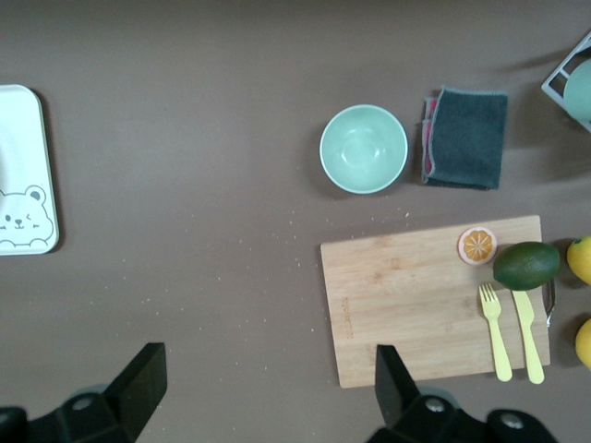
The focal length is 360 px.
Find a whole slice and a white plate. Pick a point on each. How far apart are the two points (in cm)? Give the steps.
Whole slice: at (476, 244), depth ≈ 53.1 cm
White plate: at (28, 205), depth ≈ 58.2 cm
Gap across the image ≈ 71.3 cm
Depth gap = 58.2 − 53.1 = 5.1 cm
Distance = √(gap across the image² + depth gap²) = √(71.3² + 5.1²) = 71.5 cm
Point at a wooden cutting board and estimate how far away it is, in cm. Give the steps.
Position in the image: (403, 291)
Opposite edges: (429, 230), (448, 376)
Size in pixels = √((448 − 429)² + (376 − 230)²) = 147 px
Actual size ≈ 23.5 cm
Distance from the camera = focal length × actual size ÷ size in pixels = 360 × 23.5 ÷ 147 = 57.6 cm
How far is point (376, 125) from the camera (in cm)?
50.5
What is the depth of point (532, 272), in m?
0.48
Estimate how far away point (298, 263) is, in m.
0.57
